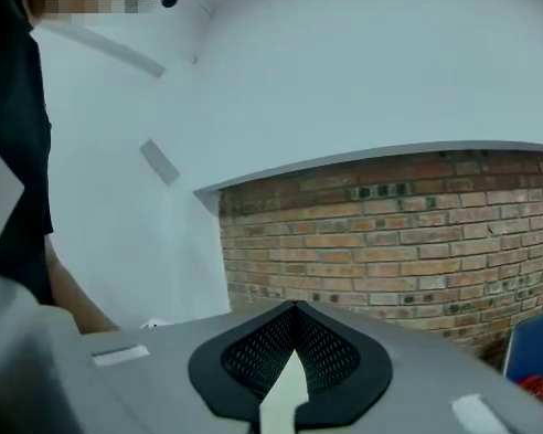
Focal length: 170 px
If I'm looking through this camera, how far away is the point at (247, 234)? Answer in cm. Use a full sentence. The range from the camera to the point at (247, 234) is 81.9 cm.
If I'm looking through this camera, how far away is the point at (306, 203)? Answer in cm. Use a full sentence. The range from the camera to the point at (306, 203) is 66.8 cm.
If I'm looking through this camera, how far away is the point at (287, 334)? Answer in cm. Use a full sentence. The range from the camera to the point at (287, 334) is 9.3 cm.
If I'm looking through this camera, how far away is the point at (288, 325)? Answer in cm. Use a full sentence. The range from the camera to the point at (288, 325) is 9.4 cm.
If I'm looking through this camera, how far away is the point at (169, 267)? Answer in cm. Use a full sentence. The range from the camera to the point at (169, 267) is 75.2 cm.
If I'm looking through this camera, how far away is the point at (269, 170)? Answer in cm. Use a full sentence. The range from the camera to the point at (269, 170) is 60.6 cm.
